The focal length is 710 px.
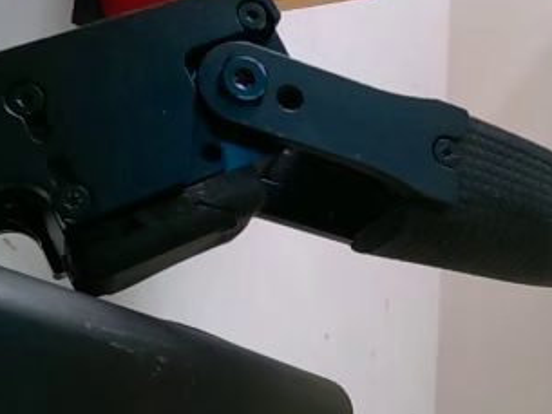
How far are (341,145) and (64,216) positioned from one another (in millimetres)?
34

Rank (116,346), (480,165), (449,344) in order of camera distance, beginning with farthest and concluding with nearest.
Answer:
(449,344), (480,165), (116,346)

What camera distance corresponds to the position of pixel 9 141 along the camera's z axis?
78 millimetres

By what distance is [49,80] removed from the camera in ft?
0.26

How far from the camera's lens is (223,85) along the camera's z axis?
8.4 cm

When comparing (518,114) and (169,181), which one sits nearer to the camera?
(169,181)

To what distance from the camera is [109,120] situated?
0.269ft

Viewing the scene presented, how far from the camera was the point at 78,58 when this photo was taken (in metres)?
0.08

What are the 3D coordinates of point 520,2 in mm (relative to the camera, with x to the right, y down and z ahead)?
(221, -185, 639)

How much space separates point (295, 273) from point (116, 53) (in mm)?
295

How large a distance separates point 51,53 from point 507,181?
2.34 inches

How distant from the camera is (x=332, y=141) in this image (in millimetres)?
88

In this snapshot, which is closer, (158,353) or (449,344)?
(158,353)

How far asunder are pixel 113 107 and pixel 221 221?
18 millimetres

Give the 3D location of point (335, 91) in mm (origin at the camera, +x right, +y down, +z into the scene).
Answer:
(8, -15, 90)

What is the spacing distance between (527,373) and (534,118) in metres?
0.21

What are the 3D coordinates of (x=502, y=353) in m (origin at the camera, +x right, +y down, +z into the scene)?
(0.175, 0.114, 0.545)

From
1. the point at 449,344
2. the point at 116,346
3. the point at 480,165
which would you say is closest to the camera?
the point at 116,346

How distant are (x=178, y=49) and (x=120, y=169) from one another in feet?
0.05

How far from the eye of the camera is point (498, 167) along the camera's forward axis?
0.310ft

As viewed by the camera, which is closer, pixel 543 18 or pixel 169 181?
pixel 169 181

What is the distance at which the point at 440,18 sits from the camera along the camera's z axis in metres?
0.64

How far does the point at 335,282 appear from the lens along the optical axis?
412 millimetres
